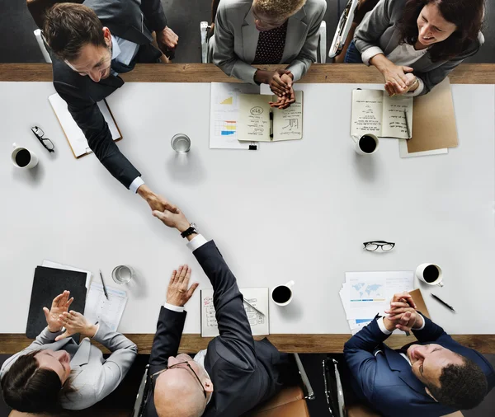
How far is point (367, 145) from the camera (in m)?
1.59
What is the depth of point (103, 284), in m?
1.57
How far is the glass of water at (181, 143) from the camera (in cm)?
161.0
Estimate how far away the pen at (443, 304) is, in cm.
157.0
